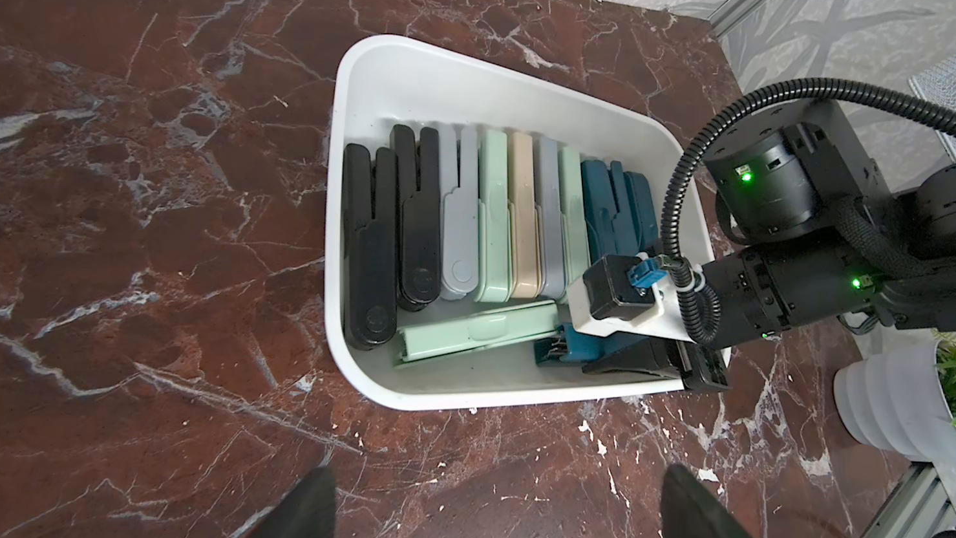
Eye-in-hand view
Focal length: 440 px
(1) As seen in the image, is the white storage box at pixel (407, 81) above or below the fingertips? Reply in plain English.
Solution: The white storage box at pixel (407, 81) appears above the fingertips in the image.
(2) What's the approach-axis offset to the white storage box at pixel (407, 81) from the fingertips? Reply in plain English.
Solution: It's 311 mm.
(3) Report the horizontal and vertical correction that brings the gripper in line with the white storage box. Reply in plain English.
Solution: The offset is 74 mm to the left and 37 mm up.
